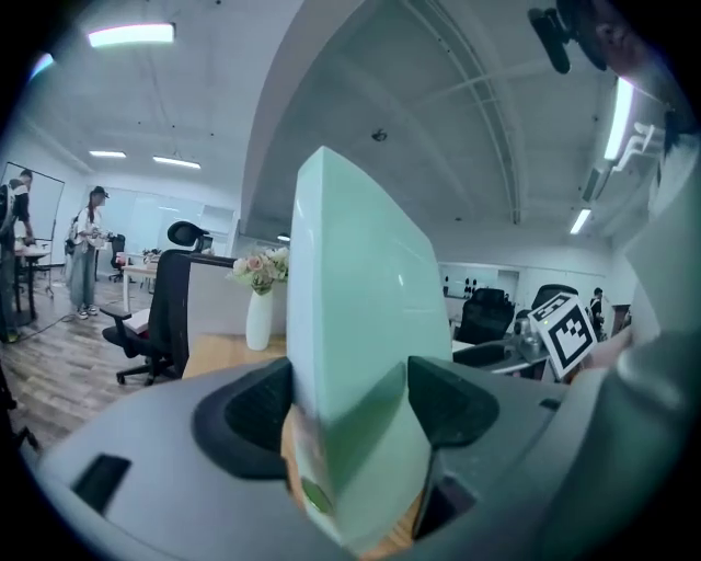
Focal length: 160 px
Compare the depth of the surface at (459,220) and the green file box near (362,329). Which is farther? the surface at (459,220)
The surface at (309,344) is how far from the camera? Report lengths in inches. 3 in
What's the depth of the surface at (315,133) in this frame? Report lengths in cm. 229 cm
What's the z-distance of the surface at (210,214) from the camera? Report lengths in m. 3.46 m
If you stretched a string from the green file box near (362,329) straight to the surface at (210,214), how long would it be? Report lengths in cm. 535 cm
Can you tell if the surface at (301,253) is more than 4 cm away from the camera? yes
